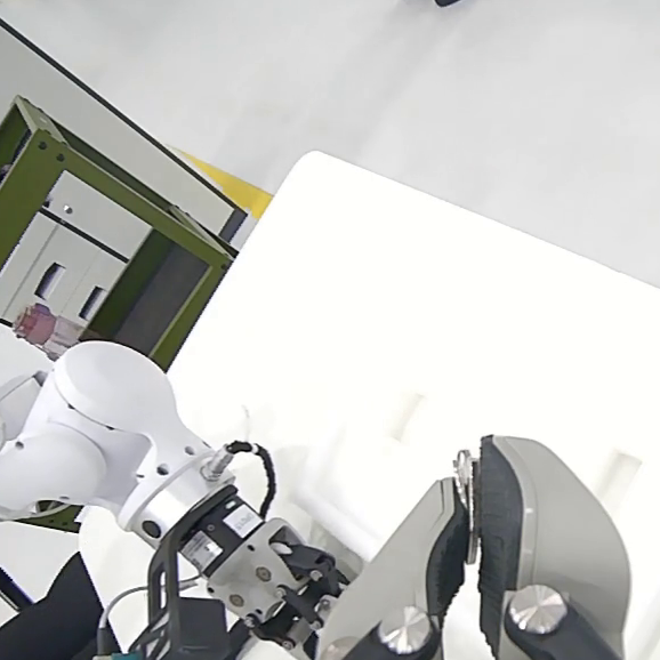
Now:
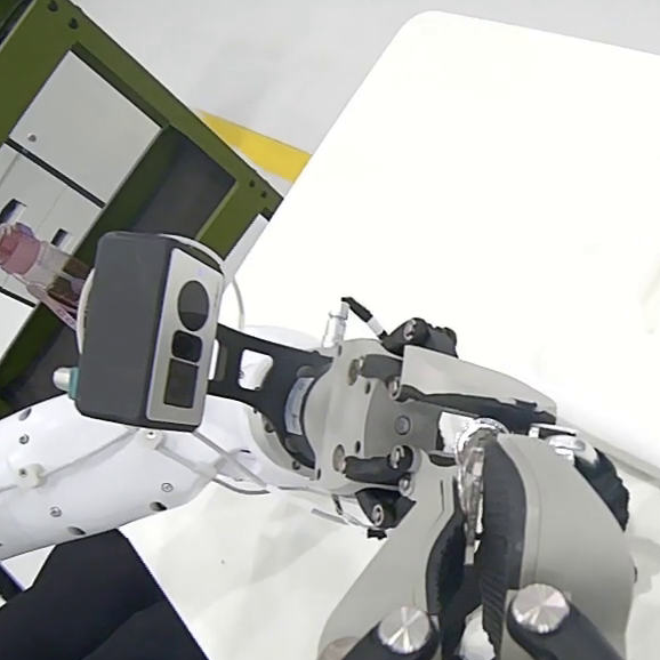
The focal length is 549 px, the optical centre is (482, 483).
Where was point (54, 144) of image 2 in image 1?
[88, 214]
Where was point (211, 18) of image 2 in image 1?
[236, 84]
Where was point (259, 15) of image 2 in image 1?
[276, 81]
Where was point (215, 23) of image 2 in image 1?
[239, 88]
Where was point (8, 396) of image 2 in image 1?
hidden
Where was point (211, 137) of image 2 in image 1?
[189, 235]
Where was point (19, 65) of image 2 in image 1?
[21, 191]
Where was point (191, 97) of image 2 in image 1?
[217, 158]
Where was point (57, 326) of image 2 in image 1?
hidden
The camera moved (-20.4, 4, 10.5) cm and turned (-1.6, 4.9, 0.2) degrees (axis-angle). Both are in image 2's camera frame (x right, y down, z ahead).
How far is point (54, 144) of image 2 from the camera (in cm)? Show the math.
Match in image 1: (88, 214)
Lens distortion: too large to triangulate
Estimated depth ~ 140.2 cm
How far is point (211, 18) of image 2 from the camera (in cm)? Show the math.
Match in image 1: (236, 84)
Lens distortion: too large to triangulate
Estimated depth ~ 208.9 cm
